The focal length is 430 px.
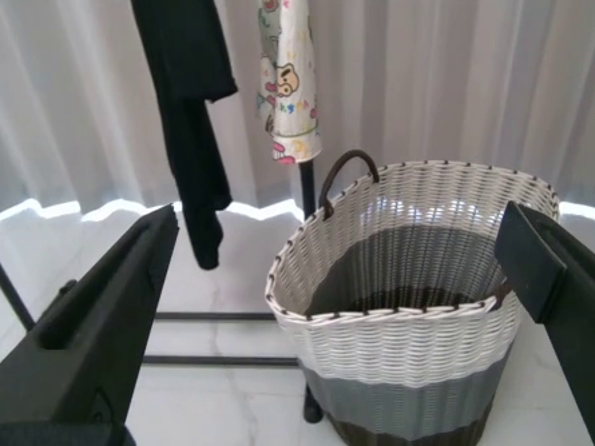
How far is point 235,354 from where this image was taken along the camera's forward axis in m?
1.064

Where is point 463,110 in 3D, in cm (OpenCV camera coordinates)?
(49.1, -33.6, 128.5)

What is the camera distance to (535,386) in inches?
35.70

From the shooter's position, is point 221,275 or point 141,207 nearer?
point 221,275

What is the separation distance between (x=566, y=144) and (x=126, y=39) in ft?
4.476

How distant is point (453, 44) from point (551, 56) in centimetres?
27.3

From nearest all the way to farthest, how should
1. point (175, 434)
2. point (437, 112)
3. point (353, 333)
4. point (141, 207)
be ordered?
point (353, 333) < point (175, 434) < point (437, 112) < point (141, 207)

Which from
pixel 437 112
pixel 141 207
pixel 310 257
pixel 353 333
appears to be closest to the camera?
pixel 353 333

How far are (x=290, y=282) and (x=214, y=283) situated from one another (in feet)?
2.219

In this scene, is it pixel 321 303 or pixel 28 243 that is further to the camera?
pixel 28 243

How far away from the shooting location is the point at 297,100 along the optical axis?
552mm

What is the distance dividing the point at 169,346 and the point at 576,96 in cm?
131.1

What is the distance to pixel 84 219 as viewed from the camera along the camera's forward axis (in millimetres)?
1563

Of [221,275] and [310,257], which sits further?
[221,275]

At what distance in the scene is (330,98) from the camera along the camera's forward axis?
1.301 meters

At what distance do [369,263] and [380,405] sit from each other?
1.067 ft

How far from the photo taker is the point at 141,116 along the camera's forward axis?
1.429 metres

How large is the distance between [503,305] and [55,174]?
5.168 feet

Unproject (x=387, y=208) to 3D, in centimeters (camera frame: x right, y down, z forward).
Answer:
(17.2, -2.7, 84.1)

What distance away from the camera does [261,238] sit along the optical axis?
4.655ft

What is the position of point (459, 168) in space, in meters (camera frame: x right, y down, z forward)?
(0.304, -0.102, 0.815)

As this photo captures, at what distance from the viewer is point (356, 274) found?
0.884m

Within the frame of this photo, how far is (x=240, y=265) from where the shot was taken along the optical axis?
4.362ft
